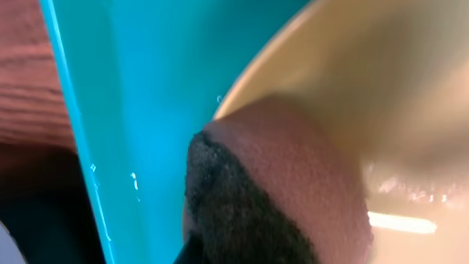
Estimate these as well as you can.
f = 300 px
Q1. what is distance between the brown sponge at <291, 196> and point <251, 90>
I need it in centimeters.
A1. 3.3 centimeters

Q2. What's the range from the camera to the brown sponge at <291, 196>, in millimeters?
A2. 74 millimeters

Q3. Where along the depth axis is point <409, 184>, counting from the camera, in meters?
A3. 0.091 meters

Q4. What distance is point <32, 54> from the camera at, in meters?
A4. 0.114 meters

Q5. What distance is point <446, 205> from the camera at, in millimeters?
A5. 89 millimeters

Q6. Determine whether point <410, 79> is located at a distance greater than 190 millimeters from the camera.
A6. No

